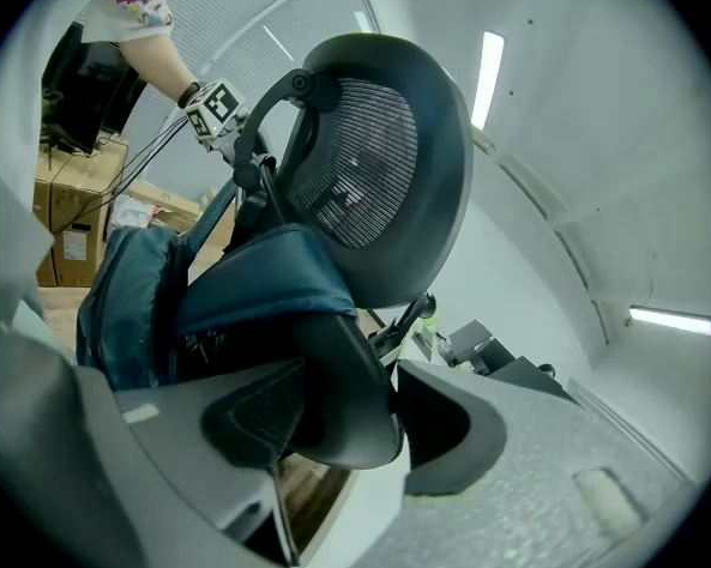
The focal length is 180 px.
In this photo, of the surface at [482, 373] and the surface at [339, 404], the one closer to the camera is the surface at [339, 404].
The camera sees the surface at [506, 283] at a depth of 2.15 m.
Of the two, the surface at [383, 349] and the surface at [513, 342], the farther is the surface at [513, 342].
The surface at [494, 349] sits 1.17 m from the camera.
